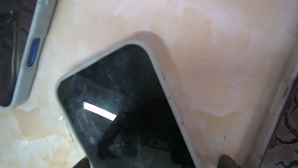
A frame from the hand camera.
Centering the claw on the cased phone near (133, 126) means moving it 1 centimetre left and 2 centimetres up.
